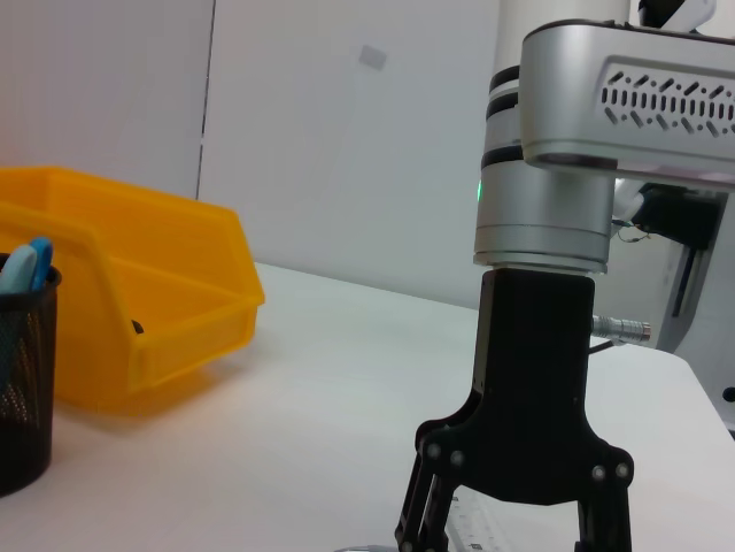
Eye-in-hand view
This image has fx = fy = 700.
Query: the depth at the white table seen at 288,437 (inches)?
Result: Approximately 17.9 inches
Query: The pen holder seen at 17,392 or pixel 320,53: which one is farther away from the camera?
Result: Pixel 320,53
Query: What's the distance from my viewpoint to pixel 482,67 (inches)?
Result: Approximately 30.7 inches
